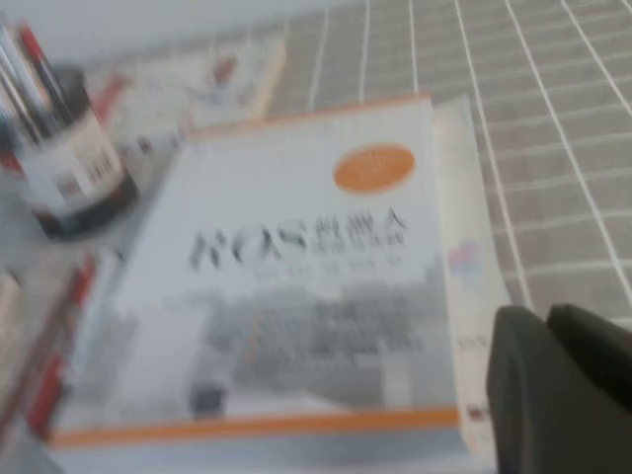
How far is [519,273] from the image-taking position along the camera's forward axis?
0.326m

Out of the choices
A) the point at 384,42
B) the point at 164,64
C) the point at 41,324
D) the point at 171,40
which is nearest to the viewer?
the point at 41,324

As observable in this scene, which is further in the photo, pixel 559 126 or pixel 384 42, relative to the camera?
pixel 384 42

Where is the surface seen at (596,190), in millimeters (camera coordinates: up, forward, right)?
(33, 365, 175)

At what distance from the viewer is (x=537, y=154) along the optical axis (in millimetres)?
408

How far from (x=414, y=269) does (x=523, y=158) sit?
16.2 centimetres

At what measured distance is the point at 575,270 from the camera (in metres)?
0.319

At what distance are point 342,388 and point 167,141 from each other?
1.189ft

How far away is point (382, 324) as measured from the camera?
275 millimetres

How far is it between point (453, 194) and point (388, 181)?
0.143 feet

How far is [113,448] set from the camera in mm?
264

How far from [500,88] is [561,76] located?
47 mm

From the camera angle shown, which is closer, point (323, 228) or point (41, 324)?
point (323, 228)

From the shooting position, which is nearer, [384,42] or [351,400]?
[351,400]

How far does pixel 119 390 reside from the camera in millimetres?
288

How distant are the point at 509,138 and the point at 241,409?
28.7 cm

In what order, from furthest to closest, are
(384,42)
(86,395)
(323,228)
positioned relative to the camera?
1. (384,42)
2. (323,228)
3. (86,395)

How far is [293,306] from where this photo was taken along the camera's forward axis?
0.298 metres

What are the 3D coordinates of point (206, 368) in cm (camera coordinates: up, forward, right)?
(-5.9, 28.2, -4.8)

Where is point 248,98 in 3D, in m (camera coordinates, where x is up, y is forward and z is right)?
(0.141, 0.577, -0.057)

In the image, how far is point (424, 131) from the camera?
1.287 ft

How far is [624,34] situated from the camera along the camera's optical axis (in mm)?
515

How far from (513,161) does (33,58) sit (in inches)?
13.10
